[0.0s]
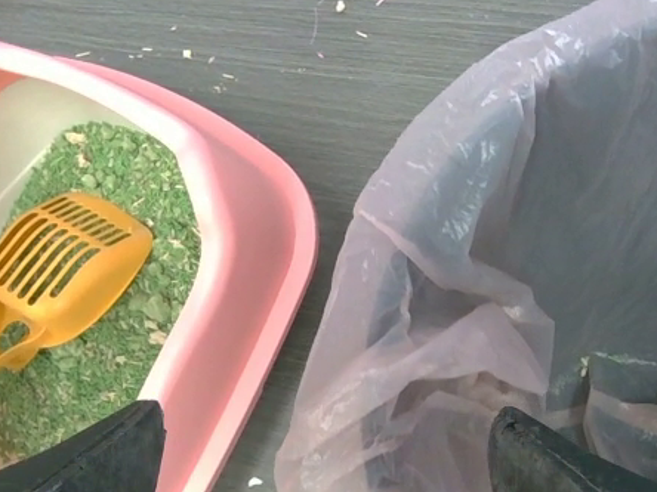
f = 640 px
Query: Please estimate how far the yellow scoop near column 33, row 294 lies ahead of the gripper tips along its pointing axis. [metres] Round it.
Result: For the fingertips to be even with the yellow scoop near column 33, row 294, the arm must advance 0.21 m.
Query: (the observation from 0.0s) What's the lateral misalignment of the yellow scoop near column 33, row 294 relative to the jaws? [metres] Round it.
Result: The arm's lateral step to align the jaws with the yellow scoop near column 33, row 294 is 0.19 m left.
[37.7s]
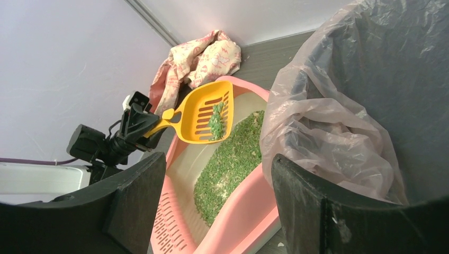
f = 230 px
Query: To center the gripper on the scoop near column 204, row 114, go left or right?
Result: The scoop near column 204, row 114 is positioned to the gripper's left.
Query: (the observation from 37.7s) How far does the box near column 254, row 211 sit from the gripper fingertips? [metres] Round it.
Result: The gap from the gripper tips to the box near column 254, row 211 is around 0.19 m.
